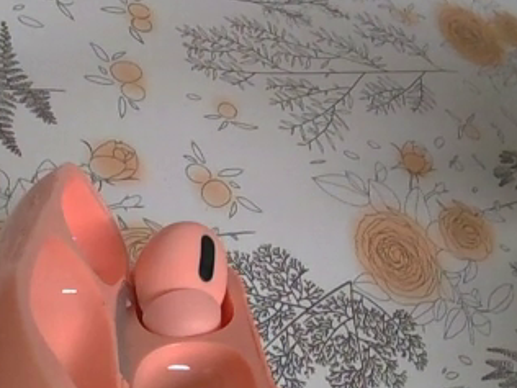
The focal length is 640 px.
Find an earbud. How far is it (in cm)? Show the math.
Pixel: (179, 269)
Edge pixels: (133, 279), (226, 279)
Span in pixels = 226 - 133 = 93 px
Physical span ~ 1.4 cm
Depth = focal length * physical span / span in pixels = 640 * 1.4 / 93 = 9.6 cm
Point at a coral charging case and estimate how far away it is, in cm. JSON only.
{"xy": [56, 362], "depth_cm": 6.1}
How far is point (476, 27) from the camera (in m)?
0.361
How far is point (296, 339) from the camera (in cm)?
21.7
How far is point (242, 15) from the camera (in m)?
0.294
